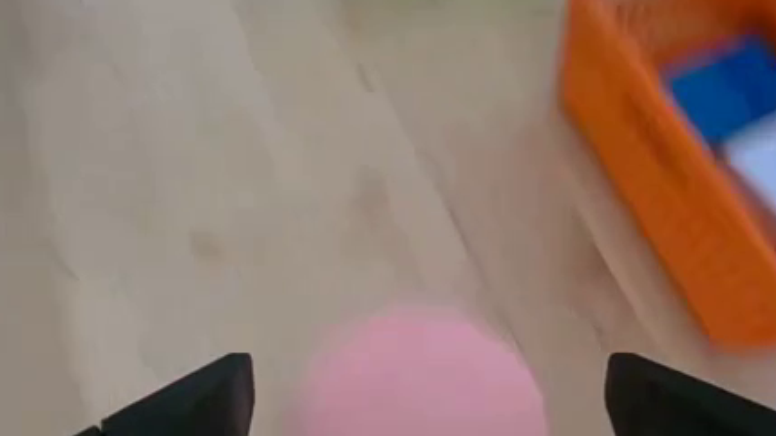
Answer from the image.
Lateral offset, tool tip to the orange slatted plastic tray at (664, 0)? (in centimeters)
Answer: Right 10.3 cm.
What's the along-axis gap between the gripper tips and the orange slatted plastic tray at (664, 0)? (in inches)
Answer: 6.2 in.
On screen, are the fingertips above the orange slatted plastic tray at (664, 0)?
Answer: No.
